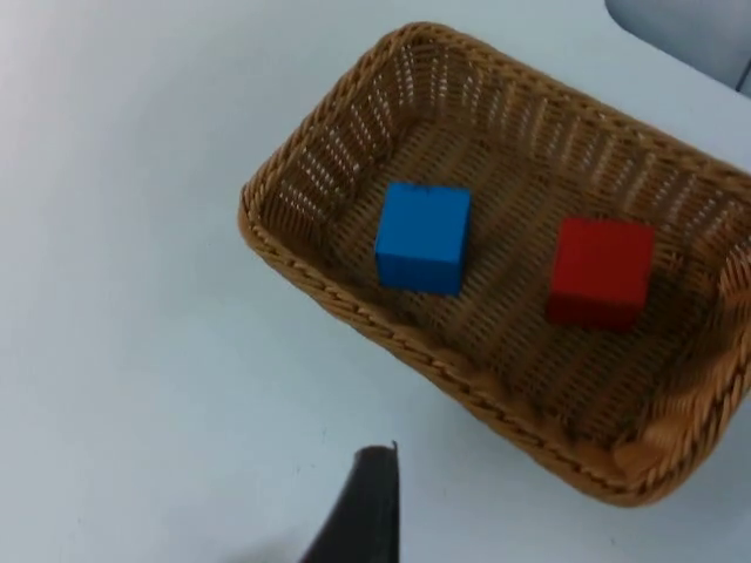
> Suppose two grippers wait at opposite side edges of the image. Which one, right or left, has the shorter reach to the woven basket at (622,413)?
right
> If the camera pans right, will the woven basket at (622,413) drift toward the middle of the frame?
yes
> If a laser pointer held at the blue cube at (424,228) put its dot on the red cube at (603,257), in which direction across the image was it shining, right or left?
right
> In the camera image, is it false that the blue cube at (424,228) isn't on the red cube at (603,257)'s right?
no
